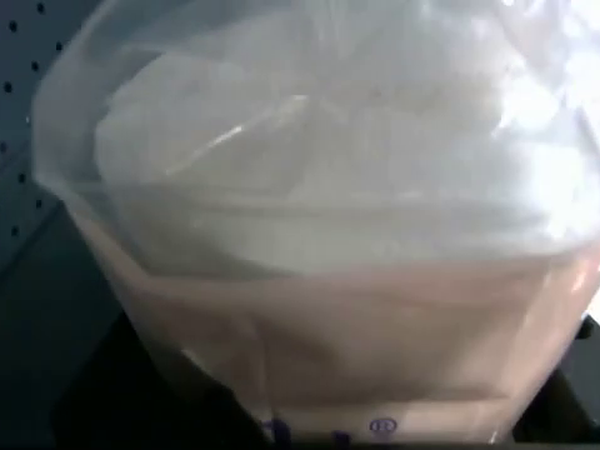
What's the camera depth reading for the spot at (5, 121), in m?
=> 0.27 m
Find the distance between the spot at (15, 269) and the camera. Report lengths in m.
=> 0.29 m
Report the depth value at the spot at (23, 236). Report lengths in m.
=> 0.29 m
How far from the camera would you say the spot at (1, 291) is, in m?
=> 0.28 m
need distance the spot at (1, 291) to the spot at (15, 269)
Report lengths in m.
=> 0.02 m
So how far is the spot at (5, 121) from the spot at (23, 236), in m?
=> 0.08 m
